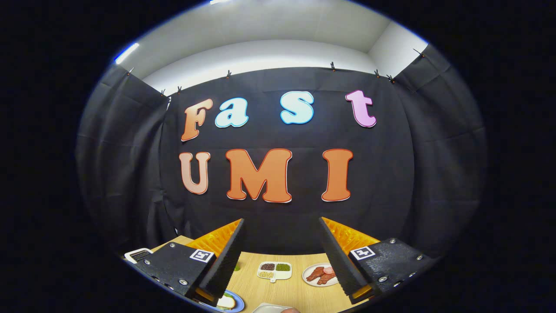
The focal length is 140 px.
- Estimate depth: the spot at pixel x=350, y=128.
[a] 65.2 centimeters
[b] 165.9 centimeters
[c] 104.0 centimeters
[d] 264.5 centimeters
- a
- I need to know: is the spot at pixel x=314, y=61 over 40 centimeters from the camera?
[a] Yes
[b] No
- a
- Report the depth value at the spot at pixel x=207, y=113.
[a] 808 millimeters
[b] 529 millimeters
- a
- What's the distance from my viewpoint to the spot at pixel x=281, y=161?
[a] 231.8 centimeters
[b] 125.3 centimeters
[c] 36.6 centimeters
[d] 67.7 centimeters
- d
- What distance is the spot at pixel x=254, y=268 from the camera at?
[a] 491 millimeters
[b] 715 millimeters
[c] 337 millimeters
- a
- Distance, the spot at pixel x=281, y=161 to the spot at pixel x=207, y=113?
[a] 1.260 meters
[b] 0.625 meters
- b
